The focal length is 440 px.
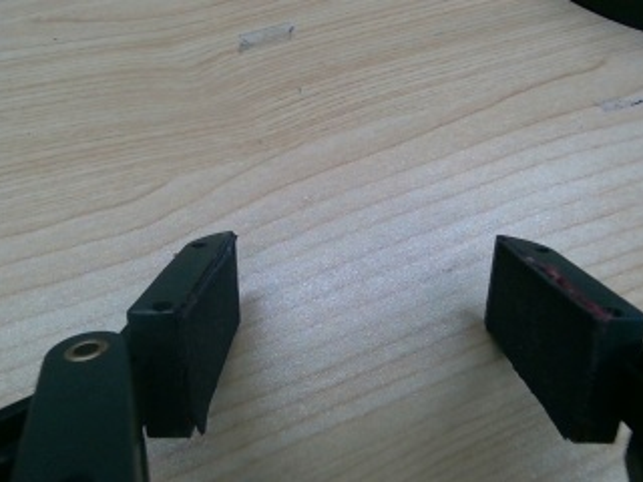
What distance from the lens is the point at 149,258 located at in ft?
0.391

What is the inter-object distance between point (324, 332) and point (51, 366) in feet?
0.206

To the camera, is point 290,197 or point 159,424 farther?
point 290,197

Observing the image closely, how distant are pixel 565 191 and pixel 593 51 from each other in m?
0.069

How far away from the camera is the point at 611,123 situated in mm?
144

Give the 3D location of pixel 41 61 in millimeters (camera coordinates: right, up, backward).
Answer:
(-101, 65, -156)

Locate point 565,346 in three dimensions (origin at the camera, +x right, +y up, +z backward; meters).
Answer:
(0.038, -0.016, -0.067)

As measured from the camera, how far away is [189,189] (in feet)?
0.426

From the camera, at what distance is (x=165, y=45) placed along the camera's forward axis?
0.528ft

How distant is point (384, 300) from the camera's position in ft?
0.374

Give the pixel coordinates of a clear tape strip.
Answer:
[266, 37]

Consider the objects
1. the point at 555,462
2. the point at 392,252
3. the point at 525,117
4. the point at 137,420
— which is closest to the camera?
the point at 137,420

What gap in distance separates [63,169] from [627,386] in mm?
148

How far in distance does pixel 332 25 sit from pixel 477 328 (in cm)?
12.5

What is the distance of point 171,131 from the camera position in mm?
141

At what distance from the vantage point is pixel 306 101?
0.484 ft

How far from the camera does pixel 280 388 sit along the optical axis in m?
0.103

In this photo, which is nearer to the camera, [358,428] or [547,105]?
[358,428]
